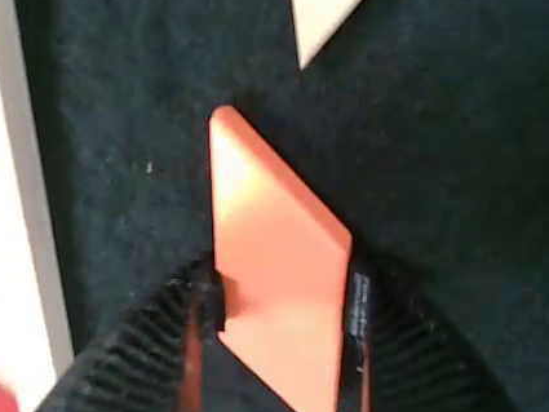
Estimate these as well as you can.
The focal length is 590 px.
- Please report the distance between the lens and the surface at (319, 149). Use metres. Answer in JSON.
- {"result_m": 0.107}
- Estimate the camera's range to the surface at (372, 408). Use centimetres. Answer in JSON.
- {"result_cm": 8.6}
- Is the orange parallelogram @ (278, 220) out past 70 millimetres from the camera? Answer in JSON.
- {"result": true}
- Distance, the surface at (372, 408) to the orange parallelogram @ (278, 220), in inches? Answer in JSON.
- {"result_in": 1.5}
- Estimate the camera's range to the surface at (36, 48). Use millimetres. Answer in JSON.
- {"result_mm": 103}
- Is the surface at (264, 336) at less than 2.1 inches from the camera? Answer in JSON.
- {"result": false}
